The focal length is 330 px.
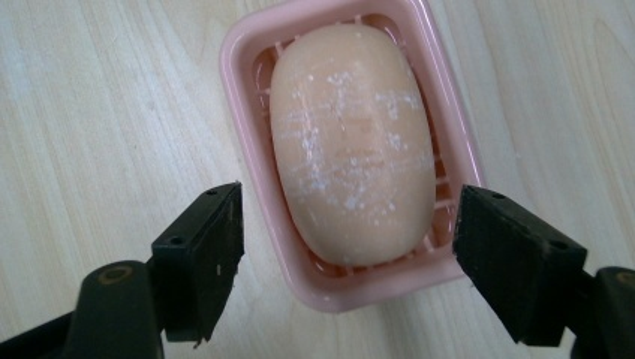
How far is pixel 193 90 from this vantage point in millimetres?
160

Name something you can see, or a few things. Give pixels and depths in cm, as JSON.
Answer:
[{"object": "pink soap dish", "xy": [247, 68], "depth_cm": 12.7}]

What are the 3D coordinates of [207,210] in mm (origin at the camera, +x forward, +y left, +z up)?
(80, 27, -8)

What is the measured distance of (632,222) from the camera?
152 mm

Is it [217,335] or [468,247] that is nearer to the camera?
[468,247]

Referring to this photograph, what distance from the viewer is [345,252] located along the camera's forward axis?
119mm

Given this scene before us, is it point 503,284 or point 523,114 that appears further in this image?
point 523,114

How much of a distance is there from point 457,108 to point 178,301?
11.1 centimetres

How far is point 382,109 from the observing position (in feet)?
0.37

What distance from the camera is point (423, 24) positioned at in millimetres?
122

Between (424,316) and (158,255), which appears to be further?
(424,316)

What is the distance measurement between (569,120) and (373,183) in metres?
0.11

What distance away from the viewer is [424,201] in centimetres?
11.6

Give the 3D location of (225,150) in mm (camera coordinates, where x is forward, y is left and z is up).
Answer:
(159, 45, 14)

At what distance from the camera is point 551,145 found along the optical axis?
0.501 feet

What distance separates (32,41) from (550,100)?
25.6 centimetres

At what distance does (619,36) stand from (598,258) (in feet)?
0.34

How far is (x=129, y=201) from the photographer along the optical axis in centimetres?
16.3
